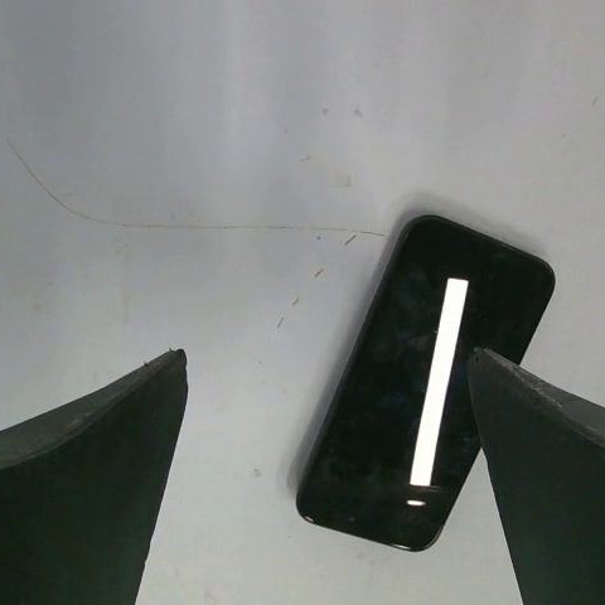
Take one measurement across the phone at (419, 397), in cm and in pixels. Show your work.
Physical span ≈ 14.7 cm
Opposite edges: (361, 537), (487, 237)
Apparent span = √((487 − 361)² + (537 − 237)²) = 325 px
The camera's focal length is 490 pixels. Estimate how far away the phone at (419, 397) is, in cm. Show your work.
Distance = focal length × physical span ÷ apparent span = 490 × 14.7 ÷ 325 = 22.2 cm
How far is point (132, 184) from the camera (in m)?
0.20
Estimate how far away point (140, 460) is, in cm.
11.3
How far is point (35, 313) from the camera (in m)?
0.20
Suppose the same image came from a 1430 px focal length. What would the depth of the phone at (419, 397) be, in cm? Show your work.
Distance = focal length × physical span ÷ apparent span = 1430 × 14.7 ÷ 325 = 64.7 cm
